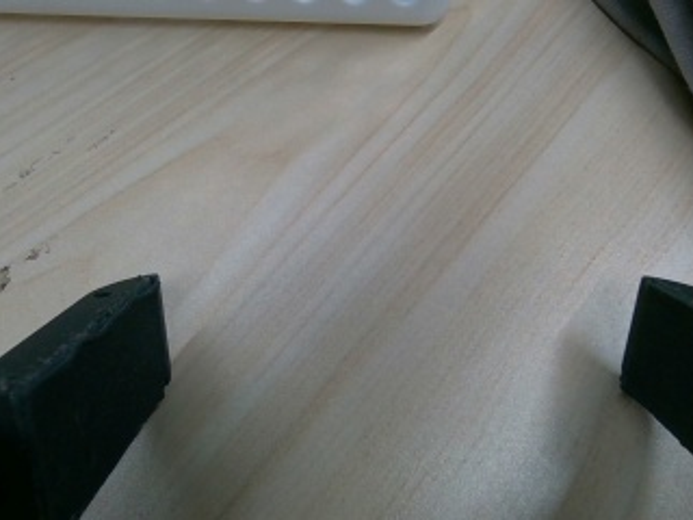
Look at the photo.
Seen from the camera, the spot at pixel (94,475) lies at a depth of 6cm.
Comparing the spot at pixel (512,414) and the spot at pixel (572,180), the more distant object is the spot at pixel (572,180).
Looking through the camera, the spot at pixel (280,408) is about 10cm away.
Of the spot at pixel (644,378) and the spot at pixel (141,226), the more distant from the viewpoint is the spot at pixel (141,226).
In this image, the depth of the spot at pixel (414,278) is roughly 11cm.
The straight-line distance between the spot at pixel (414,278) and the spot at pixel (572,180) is 5cm.
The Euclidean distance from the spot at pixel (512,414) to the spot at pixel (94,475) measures 7cm.
